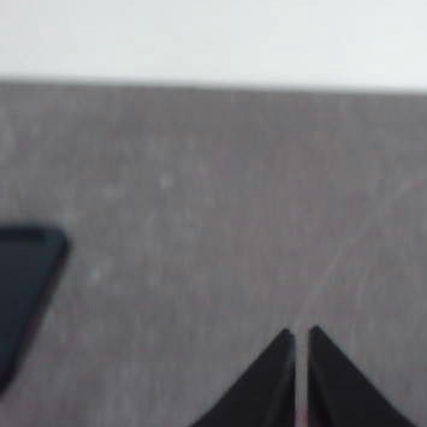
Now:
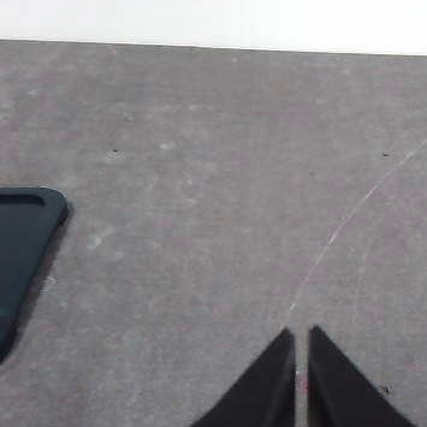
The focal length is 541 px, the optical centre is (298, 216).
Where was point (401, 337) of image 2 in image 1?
[398, 367]
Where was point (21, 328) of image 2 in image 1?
[20, 363]
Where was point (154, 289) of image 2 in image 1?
[153, 321]
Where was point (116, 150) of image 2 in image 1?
[115, 187]
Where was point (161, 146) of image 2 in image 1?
[161, 182]
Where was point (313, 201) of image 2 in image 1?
[310, 233]
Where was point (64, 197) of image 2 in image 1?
[64, 233]
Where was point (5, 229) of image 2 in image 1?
[6, 263]
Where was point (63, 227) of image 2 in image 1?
[62, 262]
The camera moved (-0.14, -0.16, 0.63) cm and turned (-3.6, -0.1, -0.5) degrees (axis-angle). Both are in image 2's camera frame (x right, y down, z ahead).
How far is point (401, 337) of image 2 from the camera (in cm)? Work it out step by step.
Same point in image 1: (398, 367)
Lens distortion: small
With the camera's turn undone = (398, 367) rotated by (3.6, 0.1, 0.5) degrees = (396, 332)
Shift in x = 396 - 401 = -5 px, too small to triangulate
Depth by eye ≈ 29.0 cm
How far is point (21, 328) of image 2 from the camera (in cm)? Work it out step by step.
Same point in image 1: (20, 363)
Lens distortion: small
With the camera's turn undone = (20, 363) rotated by (3.6, 0.1, 0.5) degrees = (24, 325)
Shift in x = 24 - 21 = 3 px, too small to triangulate
Depth by eye ≈ 27.6 cm
